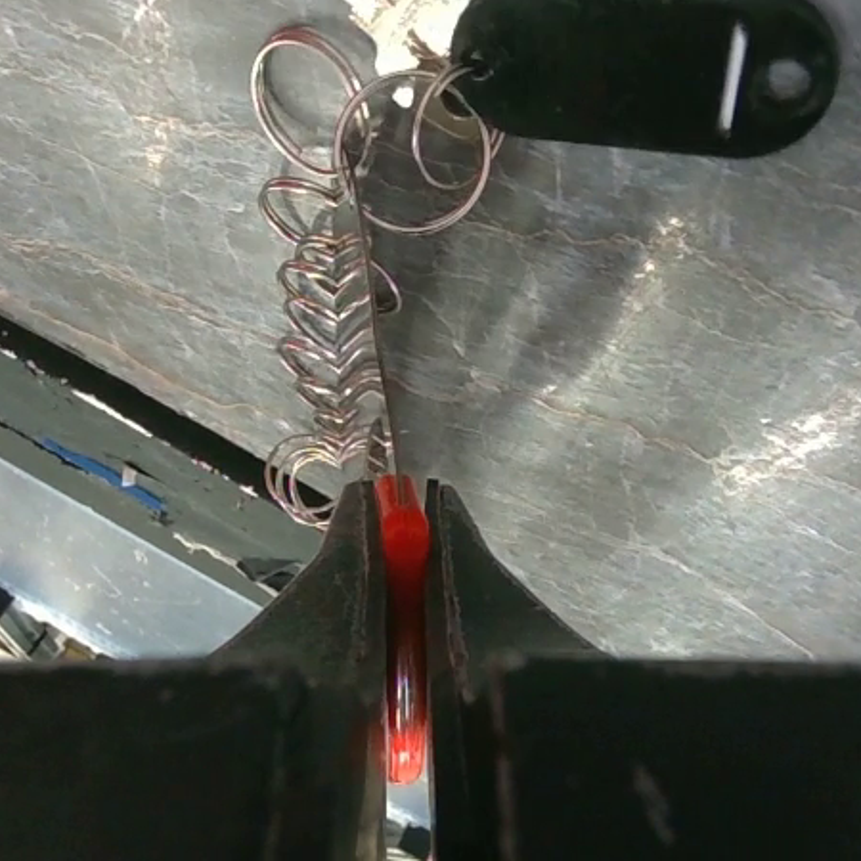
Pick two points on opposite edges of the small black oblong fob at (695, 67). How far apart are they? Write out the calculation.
Physical size ≈ 4.8 cm
Edges: (452, 47), (837, 79)
Size in the image = √((837 - 452)² + (79 - 47)²) = 386 px
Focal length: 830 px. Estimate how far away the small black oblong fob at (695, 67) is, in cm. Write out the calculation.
Depth = focal length × physical size / size in the image = 830 × 4.8 / 386 = 10.3 cm
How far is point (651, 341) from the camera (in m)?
0.15
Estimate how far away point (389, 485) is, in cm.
14.1
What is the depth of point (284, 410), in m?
0.23
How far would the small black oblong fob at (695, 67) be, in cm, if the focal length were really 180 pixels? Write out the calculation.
Depth = focal length × physical size / size in the image = 180 × 4.8 / 386 = 2.2 cm
